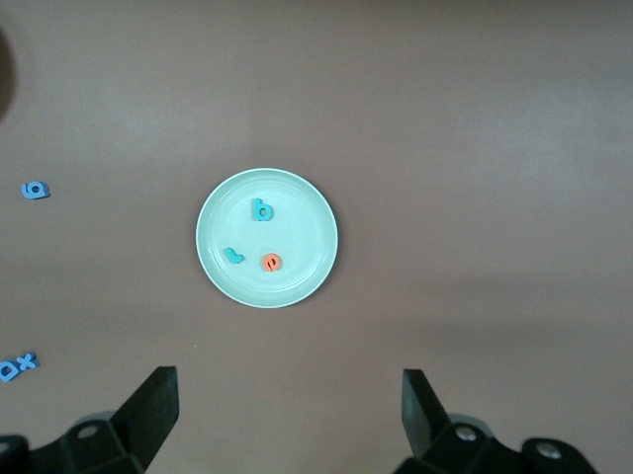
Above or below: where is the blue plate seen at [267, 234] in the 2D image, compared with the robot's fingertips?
Above

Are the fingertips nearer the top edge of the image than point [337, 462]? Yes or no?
Yes

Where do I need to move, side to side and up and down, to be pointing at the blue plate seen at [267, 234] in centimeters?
Left by 5.9 cm and up by 2.0 cm

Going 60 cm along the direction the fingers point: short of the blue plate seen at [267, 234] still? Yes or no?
No

